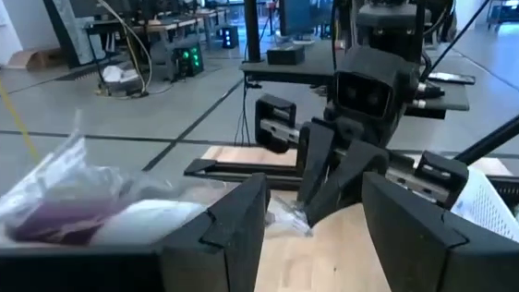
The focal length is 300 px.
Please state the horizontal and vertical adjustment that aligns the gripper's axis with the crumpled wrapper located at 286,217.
Shift 0.9 centimeters to the left and 5.7 centimeters down.
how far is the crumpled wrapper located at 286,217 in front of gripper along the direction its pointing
5.7 centimeters along the approach axis.
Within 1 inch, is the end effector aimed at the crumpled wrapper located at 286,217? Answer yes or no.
No
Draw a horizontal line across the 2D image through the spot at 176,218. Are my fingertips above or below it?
In the 2D image, the fingertips are above the spot at 176,218.
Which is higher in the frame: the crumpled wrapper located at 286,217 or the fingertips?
In the frame, the fingertips appear higher than the crumpled wrapper located at 286,217.
